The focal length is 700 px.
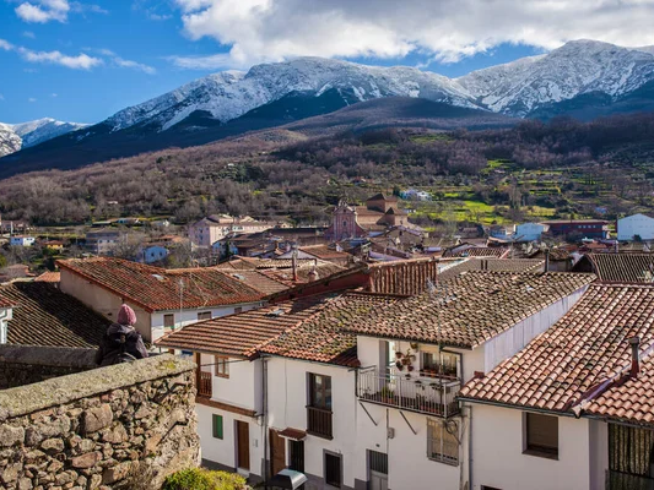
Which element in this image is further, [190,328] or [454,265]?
[454,265]

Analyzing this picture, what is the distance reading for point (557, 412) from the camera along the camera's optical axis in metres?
11.0

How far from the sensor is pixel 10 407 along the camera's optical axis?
13.6 feet

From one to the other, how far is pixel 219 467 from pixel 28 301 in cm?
839

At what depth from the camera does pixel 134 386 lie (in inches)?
195

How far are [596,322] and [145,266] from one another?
1681cm

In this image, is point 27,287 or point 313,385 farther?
point 27,287

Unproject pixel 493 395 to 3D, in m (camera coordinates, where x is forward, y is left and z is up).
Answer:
(11.91, -2.85, -2.57)

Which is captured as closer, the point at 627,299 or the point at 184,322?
the point at 627,299

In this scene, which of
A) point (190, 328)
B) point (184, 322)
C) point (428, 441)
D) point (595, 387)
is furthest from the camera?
point (184, 322)

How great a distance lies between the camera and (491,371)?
12703mm

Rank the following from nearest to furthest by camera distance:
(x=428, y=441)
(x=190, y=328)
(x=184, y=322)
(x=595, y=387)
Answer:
(x=595, y=387)
(x=428, y=441)
(x=190, y=328)
(x=184, y=322)

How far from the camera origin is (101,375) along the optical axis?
188 inches

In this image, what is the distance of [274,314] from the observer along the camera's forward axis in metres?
18.5

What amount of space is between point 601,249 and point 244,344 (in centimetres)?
5195

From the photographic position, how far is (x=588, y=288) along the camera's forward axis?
1575 centimetres

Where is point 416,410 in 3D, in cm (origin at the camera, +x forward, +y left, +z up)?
(1294, -166, -308)

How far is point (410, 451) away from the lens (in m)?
13.7

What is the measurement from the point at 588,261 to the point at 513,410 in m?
17.6

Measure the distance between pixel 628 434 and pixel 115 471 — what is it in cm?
887

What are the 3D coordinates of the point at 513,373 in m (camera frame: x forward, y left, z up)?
(12.48, -3.34, -2.30)

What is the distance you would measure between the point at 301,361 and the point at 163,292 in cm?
902

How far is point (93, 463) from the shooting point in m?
4.67
